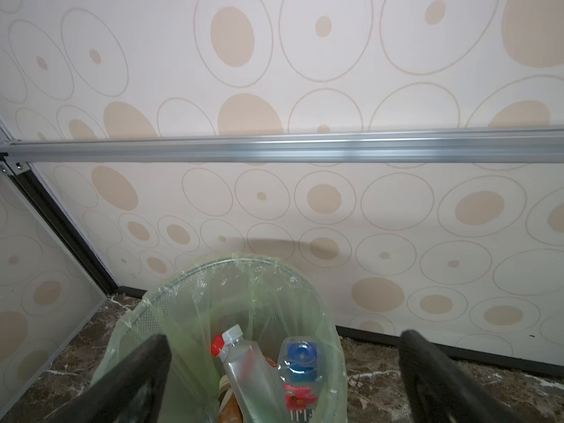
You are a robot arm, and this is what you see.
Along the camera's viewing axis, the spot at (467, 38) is 24.0 cm out.
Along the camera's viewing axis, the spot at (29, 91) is 41.9 cm out.
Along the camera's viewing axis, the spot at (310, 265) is 50.3 cm out.
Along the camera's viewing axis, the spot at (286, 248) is 49.3 cm out.
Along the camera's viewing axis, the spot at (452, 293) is 44.5 cm out.
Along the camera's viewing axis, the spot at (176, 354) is 36.1 cm out.
